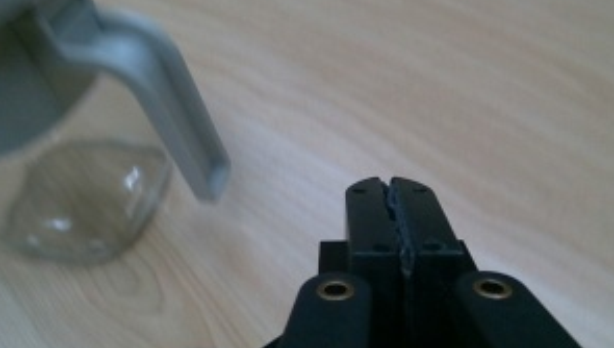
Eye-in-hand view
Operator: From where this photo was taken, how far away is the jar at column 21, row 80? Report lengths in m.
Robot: 0.132 metres
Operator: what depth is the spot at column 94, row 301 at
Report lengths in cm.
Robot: 18.6 centimetres
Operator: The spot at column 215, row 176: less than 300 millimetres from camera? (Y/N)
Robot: Y
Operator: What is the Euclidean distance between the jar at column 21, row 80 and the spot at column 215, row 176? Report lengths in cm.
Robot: 7.2 centimetres
